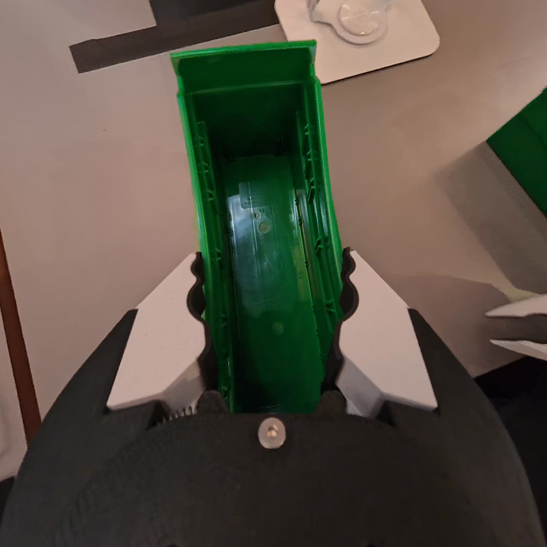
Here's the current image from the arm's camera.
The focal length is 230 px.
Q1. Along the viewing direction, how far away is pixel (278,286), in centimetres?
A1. 21.8 centimetres

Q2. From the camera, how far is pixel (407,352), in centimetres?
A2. 7.1 centimetres

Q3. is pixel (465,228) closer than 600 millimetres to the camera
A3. yes

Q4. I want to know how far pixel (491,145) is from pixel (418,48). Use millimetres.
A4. 186 millimetres

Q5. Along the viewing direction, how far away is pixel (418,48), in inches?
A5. 13.9 inches

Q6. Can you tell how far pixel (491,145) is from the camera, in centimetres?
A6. 33.6 centimetres

